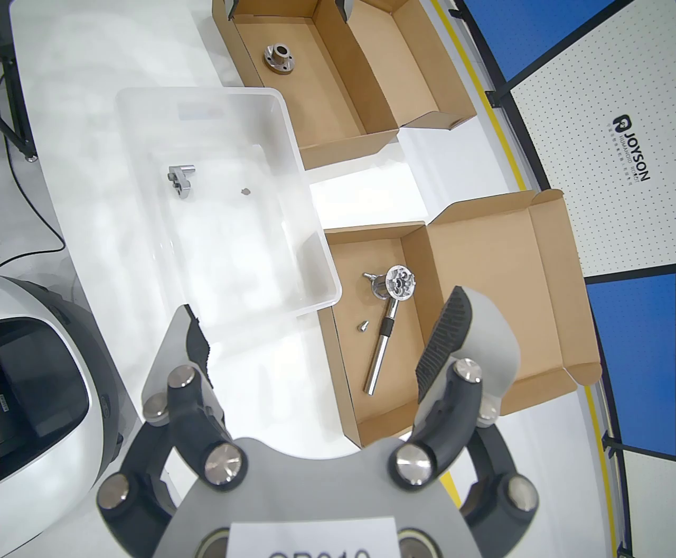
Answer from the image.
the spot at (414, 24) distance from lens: 53.6 centimeters
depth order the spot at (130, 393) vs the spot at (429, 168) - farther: the spot at (429, 168)
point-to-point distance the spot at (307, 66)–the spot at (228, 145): 24.7 centimeters
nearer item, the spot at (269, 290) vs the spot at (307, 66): the spot at (269, 290)
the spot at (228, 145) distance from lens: 39.5 centimeters
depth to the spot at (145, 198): 34.4 centimeters
